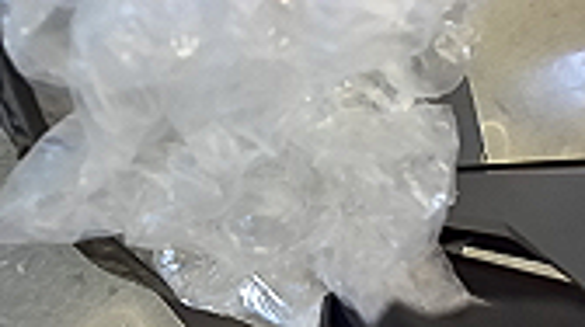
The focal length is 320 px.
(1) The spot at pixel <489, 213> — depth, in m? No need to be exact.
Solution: about 0.21 m
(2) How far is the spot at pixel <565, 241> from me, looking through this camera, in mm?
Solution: about 184 mm
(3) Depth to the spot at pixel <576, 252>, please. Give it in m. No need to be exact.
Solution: about 0.18 m
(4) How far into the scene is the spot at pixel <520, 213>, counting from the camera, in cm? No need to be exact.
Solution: about 20 cm
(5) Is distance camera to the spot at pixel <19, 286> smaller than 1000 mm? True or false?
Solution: true
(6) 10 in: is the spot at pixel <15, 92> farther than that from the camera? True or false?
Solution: false
